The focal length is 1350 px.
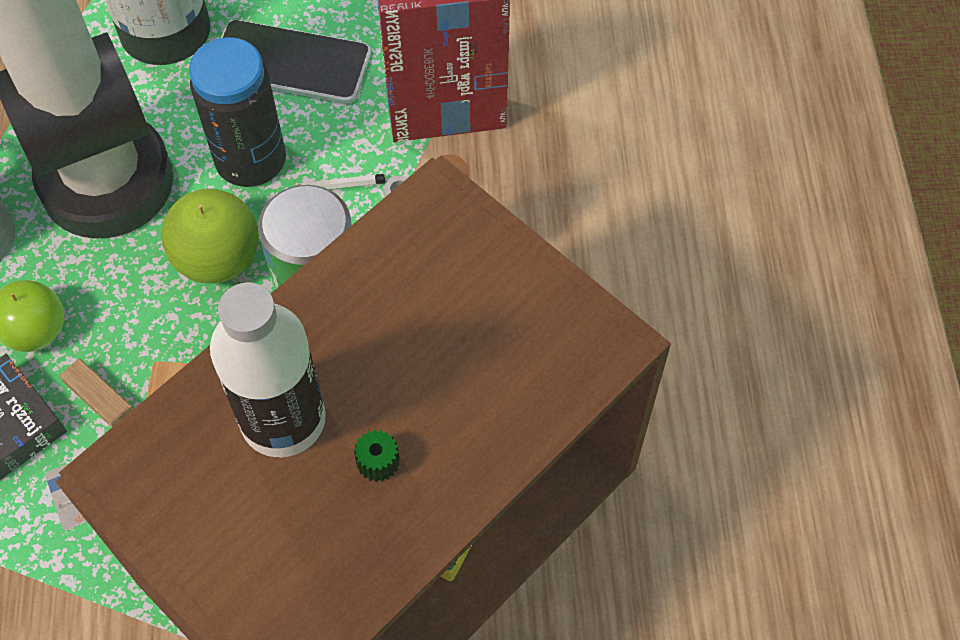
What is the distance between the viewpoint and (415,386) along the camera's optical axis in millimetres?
871

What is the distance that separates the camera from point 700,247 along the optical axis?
1184mm

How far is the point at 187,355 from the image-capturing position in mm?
1136

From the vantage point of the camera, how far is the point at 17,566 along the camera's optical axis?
1052 millimetres

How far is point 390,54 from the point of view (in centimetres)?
112.3

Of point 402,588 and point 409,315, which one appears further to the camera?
point 409,315

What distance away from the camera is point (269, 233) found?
3.486 ft

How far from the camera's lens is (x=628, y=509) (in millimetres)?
1073

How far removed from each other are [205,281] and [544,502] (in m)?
0.341

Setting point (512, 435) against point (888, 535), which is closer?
point (512, 435)

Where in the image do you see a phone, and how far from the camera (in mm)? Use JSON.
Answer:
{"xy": [306, 60], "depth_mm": 1269}

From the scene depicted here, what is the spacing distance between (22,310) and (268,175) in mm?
245

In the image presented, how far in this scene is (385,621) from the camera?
0.801m

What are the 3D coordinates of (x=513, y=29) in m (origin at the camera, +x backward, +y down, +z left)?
(-1.296, -0.280, -0.032)

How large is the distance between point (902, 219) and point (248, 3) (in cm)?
65.0

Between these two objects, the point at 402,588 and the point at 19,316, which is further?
the point at 19,316

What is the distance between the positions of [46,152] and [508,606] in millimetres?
513

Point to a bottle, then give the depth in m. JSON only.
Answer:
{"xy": [267, 372], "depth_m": 0.750}

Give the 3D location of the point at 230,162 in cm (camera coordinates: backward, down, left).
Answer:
(-117.4, -13.7, 21.8)
